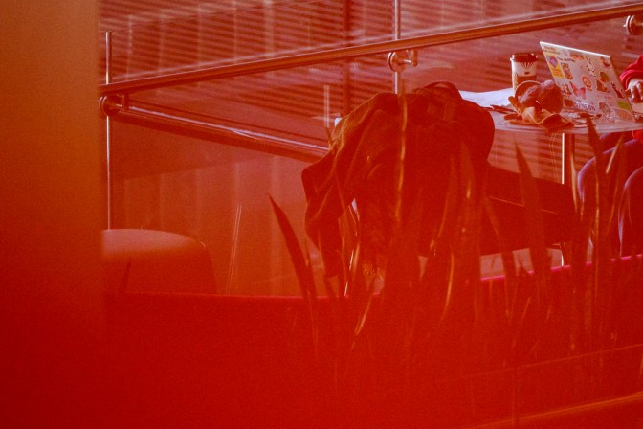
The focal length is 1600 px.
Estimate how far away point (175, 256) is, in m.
3.496
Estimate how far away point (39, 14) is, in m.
2.467
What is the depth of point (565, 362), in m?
2.717
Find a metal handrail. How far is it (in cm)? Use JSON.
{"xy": [373, 47], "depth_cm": 498.2}
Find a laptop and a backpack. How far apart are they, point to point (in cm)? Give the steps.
Laptop: pixel (605, 86), depth ~ 409.0 cm
Backpack: pixel (384, 170), depth ~ 288.7 cm
Offset across the image ~ 53.7 cm
Depth offset = 409.0 - 288.7 = 120.3 cm
Total distance = sqrt(offset across the image**2 + depth offset**2) = sqrt(53.7**2 + 120.3**2) = 131.7 cm
